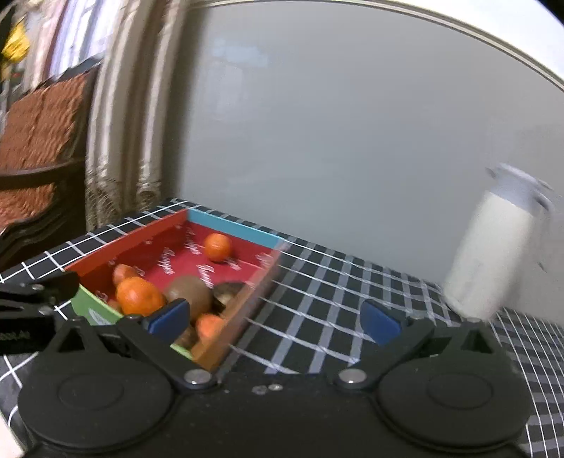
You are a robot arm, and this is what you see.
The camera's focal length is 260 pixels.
depth from camera for point [157, 53]
I need it in mm. A rough figure will do.
=> Approx. 475 mm.
depth from camera for point [366, 258]
I need it in mm. A rough figure will do.
=> Approx. 522 mm.
depth from camera for point [267, 22]
I need it in mm. A rough figure will do.
=> Approx. 442 mm.
depth from camera for point [245, 118]
I need it in mm. A rough figure will do.
=> Approx. 539 mm.
depth from camera for point [282, 23]
I need it in mm. A rough figure will do.
=> Approx. 432 mm.
